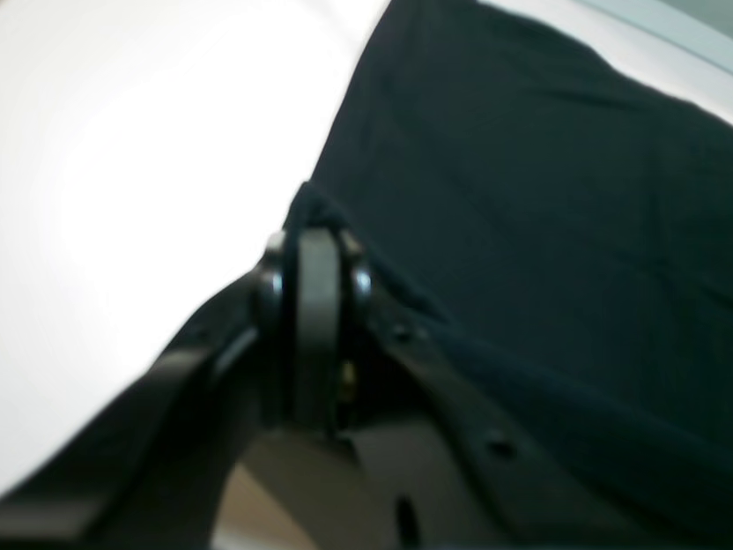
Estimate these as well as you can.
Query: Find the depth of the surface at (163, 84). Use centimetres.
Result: 30.9 centimetres
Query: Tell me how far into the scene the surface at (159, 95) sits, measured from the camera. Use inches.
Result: 12.0 inches
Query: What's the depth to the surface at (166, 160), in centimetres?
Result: 28.2 centimetres
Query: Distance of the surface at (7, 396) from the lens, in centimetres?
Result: 19.8 centimetres
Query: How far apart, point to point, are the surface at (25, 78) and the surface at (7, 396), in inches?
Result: 8.1 inches
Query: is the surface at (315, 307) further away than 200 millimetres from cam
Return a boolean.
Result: false
